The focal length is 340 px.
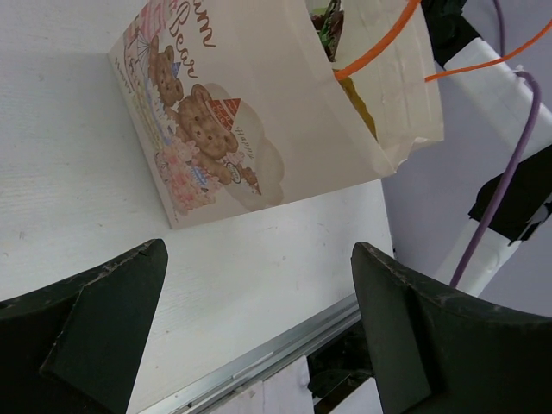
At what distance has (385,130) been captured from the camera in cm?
31.4

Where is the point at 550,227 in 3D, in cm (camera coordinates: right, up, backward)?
(49.0, -3.0, -58.4)

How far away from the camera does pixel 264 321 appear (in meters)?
0.475

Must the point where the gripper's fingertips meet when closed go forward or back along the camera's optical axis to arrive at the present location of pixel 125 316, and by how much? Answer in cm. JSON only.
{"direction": "back", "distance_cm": 3.9}

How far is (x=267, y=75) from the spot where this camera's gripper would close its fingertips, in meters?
0.112

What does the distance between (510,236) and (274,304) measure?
31.2cm

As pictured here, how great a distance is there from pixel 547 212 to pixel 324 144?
13.75 inches

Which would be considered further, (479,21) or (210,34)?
(479,21)

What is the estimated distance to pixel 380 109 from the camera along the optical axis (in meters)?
0.320

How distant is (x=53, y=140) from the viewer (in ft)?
1.059

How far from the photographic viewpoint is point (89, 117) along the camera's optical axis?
0.347 m

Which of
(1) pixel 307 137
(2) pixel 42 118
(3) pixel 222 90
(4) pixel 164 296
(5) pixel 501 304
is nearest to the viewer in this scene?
(1) pixel 307 137

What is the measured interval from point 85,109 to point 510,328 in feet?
1.280

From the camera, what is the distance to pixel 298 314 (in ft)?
1.715

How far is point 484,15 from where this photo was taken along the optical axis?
60.8 cm

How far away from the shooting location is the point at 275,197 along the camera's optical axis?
265mm

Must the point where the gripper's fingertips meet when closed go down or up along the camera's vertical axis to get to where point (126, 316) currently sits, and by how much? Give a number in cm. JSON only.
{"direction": "down", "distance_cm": 1.8}

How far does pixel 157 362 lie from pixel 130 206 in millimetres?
173

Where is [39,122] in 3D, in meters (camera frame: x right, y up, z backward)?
(-0.218, 0.083, -0.316)

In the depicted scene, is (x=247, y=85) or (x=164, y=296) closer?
(x=247, y=85)

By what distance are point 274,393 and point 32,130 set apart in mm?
432

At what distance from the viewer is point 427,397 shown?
0.078 meters

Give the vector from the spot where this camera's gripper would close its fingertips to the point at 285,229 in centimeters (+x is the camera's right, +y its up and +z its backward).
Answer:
(3.0, -1.3, -37.2)

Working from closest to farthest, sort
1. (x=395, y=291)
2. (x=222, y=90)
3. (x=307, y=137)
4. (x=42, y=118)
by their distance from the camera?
(x=395, y=291), (x=307, y=137), (x=222, y=90), (x=42, y=118)

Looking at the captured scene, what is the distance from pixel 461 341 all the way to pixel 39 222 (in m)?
0.349

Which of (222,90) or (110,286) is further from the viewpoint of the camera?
(222,90)

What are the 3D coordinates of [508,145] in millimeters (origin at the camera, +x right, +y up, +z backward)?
(295, 80, -413)
